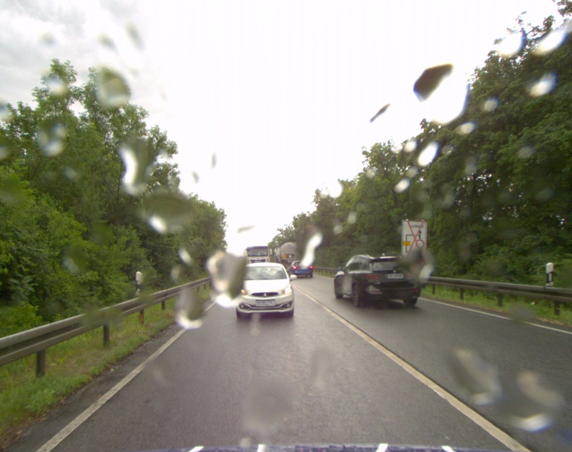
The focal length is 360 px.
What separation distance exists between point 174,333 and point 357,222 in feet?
101

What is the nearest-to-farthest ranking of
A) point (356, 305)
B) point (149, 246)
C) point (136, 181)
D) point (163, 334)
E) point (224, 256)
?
1. point (163, 334)
2. point (356, 305)
3. point (136, 181)
4. point (149, 246)
5. point (224, 256)

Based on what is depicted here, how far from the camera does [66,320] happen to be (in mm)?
9319

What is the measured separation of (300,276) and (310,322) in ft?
70.0

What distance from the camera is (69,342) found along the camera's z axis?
478 cm

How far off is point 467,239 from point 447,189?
2.56 meters

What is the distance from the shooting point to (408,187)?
28.1 metres

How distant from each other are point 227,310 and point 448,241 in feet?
50.0

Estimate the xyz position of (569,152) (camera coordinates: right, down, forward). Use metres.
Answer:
(8.53, -2.15, 11.84)

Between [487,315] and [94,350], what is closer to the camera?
[94,350]

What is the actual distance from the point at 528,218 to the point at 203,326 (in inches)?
541

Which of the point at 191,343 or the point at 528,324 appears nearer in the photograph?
the point at 191,343

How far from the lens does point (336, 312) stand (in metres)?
11.1

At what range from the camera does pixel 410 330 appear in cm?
818

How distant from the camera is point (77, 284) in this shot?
31.0 ft

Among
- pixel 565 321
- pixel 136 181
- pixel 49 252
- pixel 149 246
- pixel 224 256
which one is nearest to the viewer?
pixel 565 321

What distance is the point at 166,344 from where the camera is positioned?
23.0ft

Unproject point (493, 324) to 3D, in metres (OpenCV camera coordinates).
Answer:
(4.77, 2.32, 8.49)

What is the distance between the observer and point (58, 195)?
13.4 m

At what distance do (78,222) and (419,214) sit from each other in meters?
28.5

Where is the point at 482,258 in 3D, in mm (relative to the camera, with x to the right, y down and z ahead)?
(8567, 1493, 16407)

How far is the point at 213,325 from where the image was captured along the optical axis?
915cm

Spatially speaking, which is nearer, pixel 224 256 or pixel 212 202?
pixel 212 202
